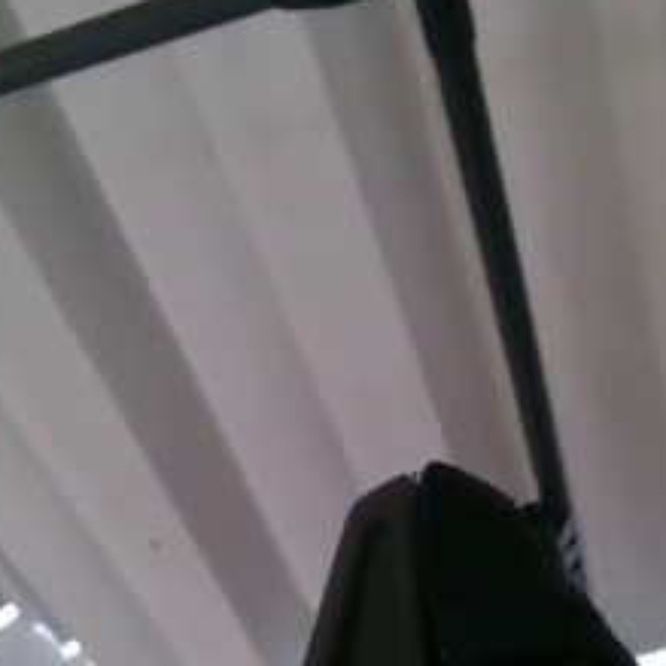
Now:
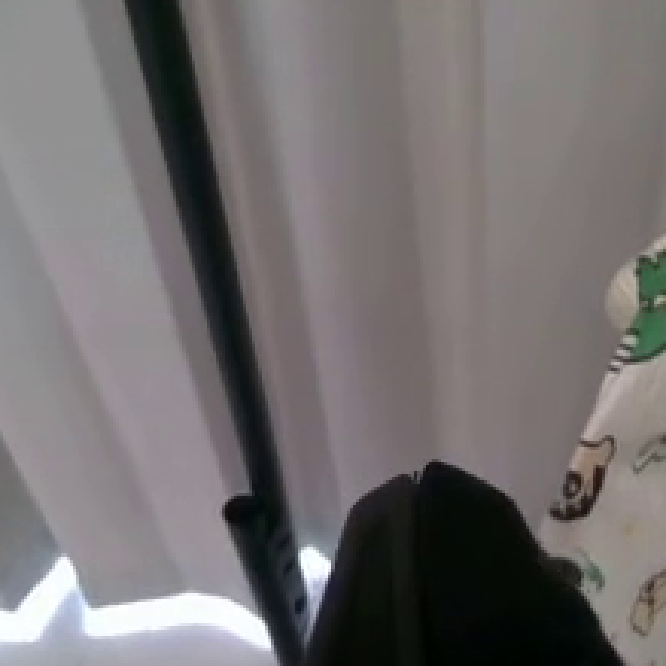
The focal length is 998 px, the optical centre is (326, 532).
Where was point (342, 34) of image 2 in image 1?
[560, 123]
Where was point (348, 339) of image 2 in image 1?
[583, 398]
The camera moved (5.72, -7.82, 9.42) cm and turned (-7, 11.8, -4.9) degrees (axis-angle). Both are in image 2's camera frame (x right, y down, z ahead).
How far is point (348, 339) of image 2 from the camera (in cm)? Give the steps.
Match in image 1: (583, 398)
Lens distortion: small
With the camera's turn undone = (583, 398) rotated by (7, -11.8, 4.9) degrees = (391, 291)
Disparity in y = 291 - 339 = -48 px
Pixels from centre = 291 - 532 = -241 px
Depth = (focal length * move down - pixels from centre * move ahead) / disparity = (998 * (-7.82) - (-241) * 9.42) / (-48) = (-7804.36 - (-2270.22)) / (-48) = -5534.14 / (-48) = 115.3 cm
